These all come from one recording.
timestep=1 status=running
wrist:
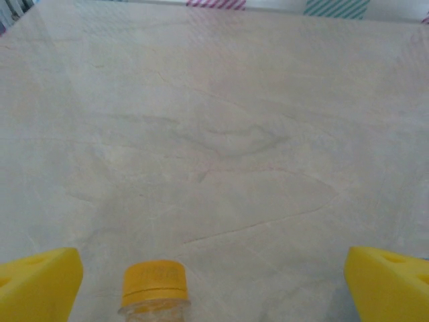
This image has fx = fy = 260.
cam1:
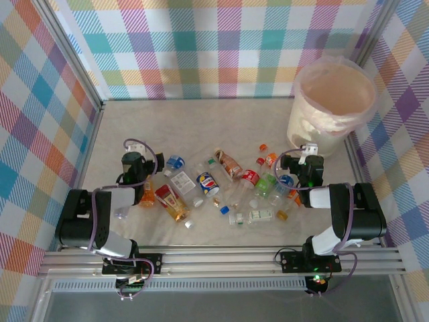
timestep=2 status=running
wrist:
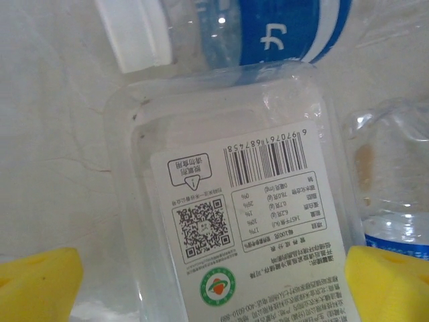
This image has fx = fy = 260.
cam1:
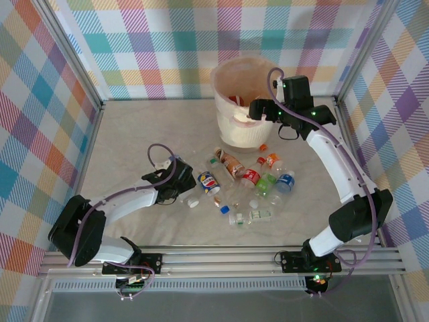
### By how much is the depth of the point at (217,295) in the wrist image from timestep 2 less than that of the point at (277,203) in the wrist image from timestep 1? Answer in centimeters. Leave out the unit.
10.3

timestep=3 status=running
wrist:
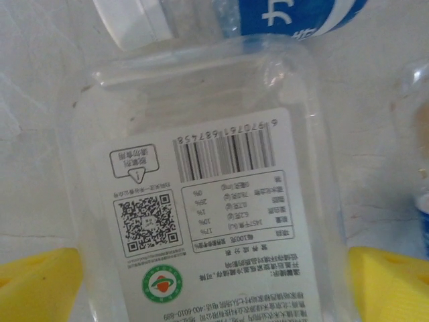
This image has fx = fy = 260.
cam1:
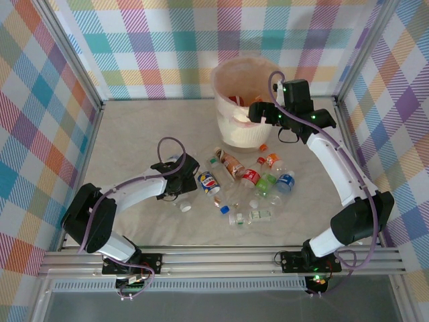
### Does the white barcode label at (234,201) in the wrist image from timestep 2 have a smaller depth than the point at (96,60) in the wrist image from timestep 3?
Yes.

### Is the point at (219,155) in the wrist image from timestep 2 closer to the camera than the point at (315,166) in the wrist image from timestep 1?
Yes.

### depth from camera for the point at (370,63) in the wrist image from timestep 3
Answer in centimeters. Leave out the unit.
12.8

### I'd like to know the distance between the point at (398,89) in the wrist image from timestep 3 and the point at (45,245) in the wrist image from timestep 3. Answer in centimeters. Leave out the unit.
19.3

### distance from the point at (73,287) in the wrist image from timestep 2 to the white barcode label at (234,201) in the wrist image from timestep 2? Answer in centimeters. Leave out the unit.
6.2

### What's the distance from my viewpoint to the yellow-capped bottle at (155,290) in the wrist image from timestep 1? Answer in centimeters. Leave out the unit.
11.3

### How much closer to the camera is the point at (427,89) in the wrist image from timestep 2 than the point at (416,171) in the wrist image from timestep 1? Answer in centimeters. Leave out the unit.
4.1

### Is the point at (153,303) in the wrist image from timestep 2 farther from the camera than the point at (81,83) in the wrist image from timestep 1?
No.

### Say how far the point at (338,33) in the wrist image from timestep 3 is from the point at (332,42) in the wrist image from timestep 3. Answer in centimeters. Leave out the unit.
0.5

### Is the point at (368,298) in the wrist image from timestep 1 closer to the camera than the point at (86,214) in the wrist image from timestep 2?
Yes.

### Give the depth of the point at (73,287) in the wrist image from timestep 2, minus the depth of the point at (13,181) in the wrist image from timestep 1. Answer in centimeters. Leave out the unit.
-10.2

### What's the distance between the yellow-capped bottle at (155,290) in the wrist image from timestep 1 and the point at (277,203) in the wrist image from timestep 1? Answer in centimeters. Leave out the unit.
10.7

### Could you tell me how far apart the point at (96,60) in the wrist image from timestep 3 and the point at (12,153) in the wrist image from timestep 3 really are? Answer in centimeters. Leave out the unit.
6.3

